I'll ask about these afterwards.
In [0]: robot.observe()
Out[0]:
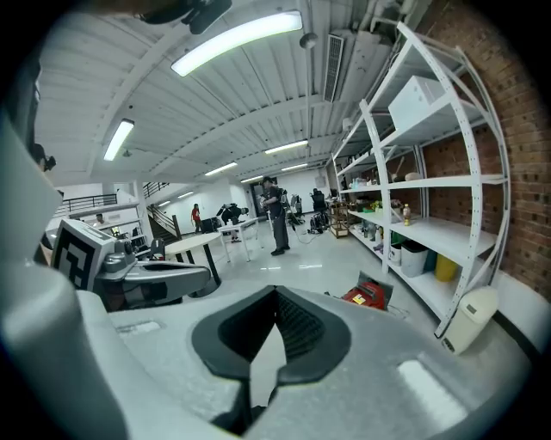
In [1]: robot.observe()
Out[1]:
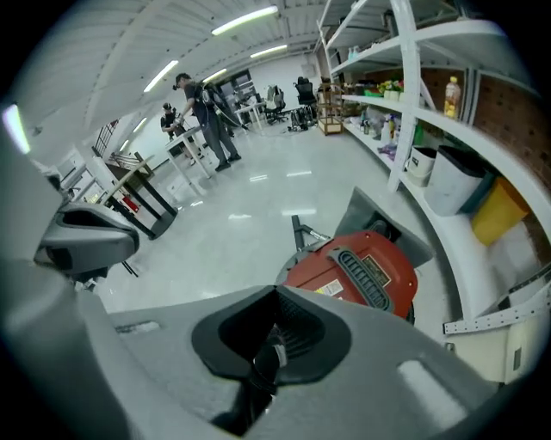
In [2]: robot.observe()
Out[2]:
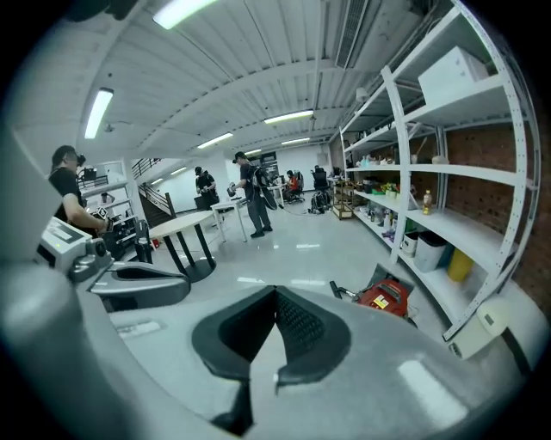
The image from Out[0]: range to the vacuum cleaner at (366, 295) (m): 0.58
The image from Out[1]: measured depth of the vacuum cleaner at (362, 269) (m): 0.16
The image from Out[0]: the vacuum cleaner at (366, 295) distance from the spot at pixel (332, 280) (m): 0.88
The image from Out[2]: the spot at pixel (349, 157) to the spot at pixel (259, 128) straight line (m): 2.97
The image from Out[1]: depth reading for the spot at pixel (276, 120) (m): 3.43
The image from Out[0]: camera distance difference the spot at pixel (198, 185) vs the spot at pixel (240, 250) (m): 1.67
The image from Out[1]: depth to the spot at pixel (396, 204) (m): 0.69
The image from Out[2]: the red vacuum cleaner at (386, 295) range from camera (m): 0.45
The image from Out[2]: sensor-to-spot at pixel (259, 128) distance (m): 3.76
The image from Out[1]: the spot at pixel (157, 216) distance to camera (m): 1.45
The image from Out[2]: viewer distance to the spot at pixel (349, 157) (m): 2.79
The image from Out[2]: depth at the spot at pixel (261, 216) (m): 2.42
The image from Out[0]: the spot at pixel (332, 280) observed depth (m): 1.40
